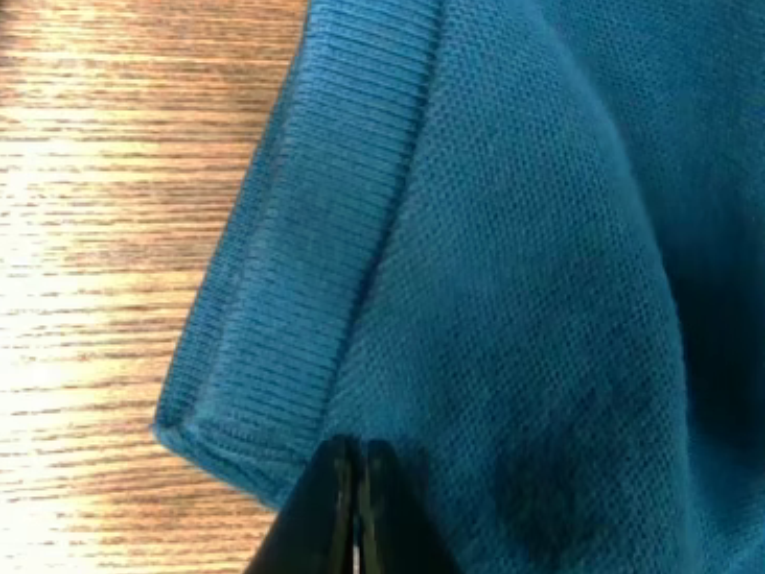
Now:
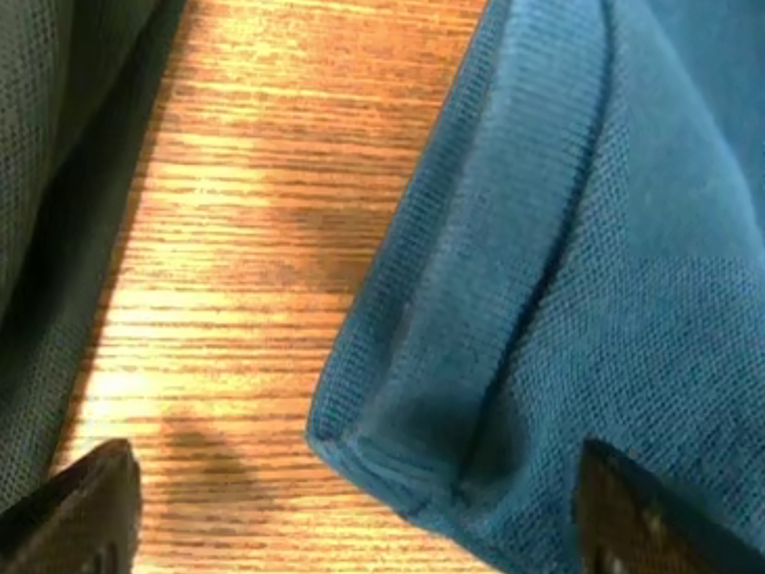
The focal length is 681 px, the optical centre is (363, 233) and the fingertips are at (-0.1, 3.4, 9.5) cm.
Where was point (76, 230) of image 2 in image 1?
out of view
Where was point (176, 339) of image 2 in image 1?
[10, 328]
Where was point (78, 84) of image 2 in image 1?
out of view
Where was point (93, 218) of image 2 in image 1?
out of view
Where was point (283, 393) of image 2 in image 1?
[134, 379]
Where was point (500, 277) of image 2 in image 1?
[333, 241]
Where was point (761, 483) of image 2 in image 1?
[636, 446]
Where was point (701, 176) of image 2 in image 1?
[556, 119]
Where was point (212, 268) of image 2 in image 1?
[46, 250]
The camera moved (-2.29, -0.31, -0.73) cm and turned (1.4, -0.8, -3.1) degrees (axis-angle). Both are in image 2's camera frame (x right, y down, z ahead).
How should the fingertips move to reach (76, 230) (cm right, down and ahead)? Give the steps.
Same point in image 1: out of view, so can't triangulate
Depth by eye: about 10.1 cm
Right of the camera = (x - centre x) * depth / focal length = (76 - 363) * 10.1 / 681 = -4.3 cm
Down from the camera = (y - centre y) * depth / focal length = (230 - 233) * 10.1 / 681 = 0.0 cm
From the fingertips = (right, down, depth) - fingertips = (-4.3, 0.0, 10.1) - (-0.1, 3.4, 9.5) = (-4.2, -3.4, 0.6) cm
Would the fingertips close on that exact spot? no
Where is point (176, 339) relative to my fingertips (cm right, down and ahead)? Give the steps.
Same point in image 1: (10, 328)
Lens distortion: small
Without the rotation = (10, 328) rotated by (-1.4, 0.8, 3.1) degrees = (16, 325)
Disparity in x = 16 - 176 = -160 px
Pixels from centre = 16 - 363 = -347 px
Depth = (focal length * move right - pixels from centre * move ahead) / disparity = (681 * (-2.29) - (-347) * (-0.73)) / (-160) = (-1559.49 - 253.31) / (-160) = -1812.8 / (-160) = 11.3 cm
Right of the camera = (x - centre x) * depth / focal length = (176 - 363) * 11.3 / 681 = -3.1 cm
Down from the camera = (y - centre y) * depth / focal length = (339 - 233) * 11.3 / 681 = 1.8 cm
From the fingertips = (right, down, depth) - fingertips = (-3.1, 1.8, 11.3) - (-0.1, 3.4, 9.5) = (-3.0, -1.6, 1.8) cm
Would the fingertips close on that exact spot? no
